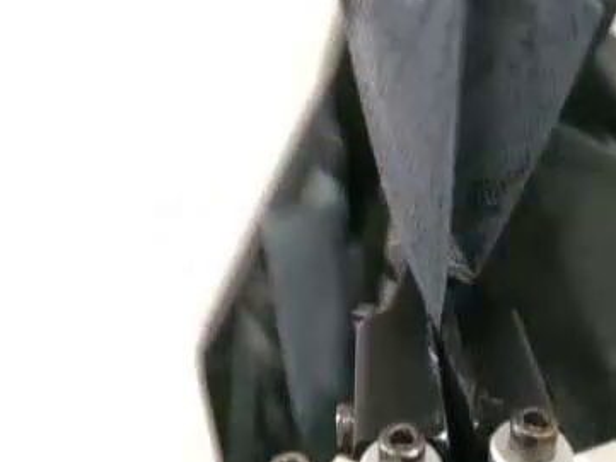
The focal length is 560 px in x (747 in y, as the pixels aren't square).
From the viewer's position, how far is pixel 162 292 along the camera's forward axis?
1.206ft

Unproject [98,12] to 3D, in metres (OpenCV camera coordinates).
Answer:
(-0.132, -0.103, 0.376)

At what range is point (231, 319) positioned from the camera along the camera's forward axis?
316 mm

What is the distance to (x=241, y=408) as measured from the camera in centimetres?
30.6

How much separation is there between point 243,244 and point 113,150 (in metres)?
0.104

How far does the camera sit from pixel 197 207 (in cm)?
35.2

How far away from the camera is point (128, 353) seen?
1.255ft

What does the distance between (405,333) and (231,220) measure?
0.790 ft

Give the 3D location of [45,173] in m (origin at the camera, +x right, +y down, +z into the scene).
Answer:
(-0.179, -0.029, 0.404)

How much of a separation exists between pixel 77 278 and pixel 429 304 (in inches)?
13.32

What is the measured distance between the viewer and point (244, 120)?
0.334 metres

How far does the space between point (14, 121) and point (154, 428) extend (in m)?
0.189

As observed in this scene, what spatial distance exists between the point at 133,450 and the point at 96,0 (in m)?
0.223

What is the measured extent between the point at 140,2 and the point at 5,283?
0.626ft

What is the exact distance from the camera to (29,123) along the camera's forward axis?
40.8cm

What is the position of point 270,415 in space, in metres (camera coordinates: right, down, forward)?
(-0.020, 0.074, 0.294)

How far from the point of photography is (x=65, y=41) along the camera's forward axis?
0.389 m

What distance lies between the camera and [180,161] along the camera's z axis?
0.356 meters
